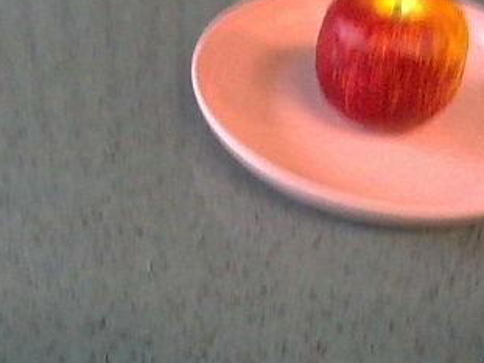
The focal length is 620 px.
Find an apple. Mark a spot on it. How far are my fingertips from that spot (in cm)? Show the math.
Where the fingertips would meet: pixel (220, 308), depth ≈ 10.2 cm
Apple: pixel (392, 36), depth ≈ 27.2 cm
Forward = object depth - fingertip depth = 27.2 - 10.2 = 17.0 cm
Right of the fingertips ≈ 9.1 cm
Down from the fingertips ≈ -8.3 cm
Total distance = √(forward² + right² + down²) = √(17.0² + 9.1² + (-8.3)²) = 21.0 cm
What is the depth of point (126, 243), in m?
0.27
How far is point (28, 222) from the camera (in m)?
0.28
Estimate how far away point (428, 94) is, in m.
0.28
